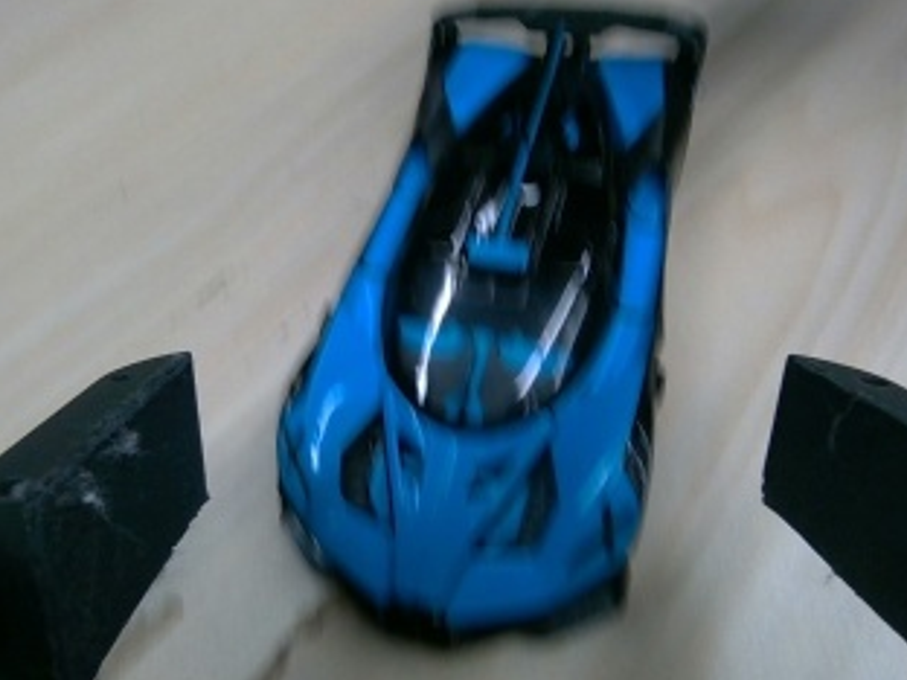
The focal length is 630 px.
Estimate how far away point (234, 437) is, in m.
0.14
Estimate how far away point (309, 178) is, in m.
0.18
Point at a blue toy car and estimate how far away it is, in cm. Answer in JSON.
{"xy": [466, 422], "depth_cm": 11.0}
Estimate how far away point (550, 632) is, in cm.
11.3
